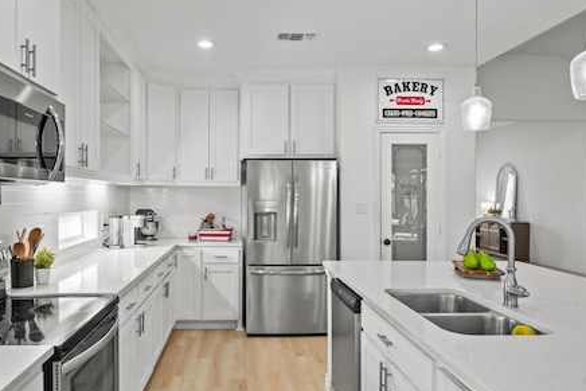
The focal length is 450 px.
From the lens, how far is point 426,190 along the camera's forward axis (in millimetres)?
4778

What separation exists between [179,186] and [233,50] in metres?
1.66

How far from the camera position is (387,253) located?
15.4 ft

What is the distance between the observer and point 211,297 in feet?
15.2

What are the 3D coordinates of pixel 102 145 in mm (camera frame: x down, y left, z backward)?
(-425, 1630, -3715)

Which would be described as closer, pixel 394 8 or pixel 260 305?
pixel 394 8

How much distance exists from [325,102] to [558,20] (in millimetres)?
2061

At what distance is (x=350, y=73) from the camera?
15.3 ft

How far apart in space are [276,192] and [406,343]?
9.58ft

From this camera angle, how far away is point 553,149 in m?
8.92

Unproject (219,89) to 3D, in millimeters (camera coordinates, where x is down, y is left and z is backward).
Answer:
(-1186, 830, -5008)

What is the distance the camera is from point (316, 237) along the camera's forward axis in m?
4.57

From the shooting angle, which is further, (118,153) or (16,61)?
(118,153)

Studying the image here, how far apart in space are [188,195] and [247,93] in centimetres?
139

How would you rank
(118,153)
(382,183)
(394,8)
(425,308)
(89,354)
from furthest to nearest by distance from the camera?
(382,183) → (118,153) → (394,8) → (425,308) → (89,354)

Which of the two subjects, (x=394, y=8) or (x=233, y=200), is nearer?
(x=394, y=8)

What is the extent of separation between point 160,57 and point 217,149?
1176 millimetres

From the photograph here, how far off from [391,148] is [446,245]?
115cm

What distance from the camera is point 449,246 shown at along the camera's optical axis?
4796 mm

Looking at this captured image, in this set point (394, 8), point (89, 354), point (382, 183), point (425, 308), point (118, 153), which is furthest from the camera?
point (382, 183)

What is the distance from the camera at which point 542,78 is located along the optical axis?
6.69 metres

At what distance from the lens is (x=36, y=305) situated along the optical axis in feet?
6.07

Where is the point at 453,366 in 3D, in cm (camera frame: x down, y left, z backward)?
(47, -43, -126)
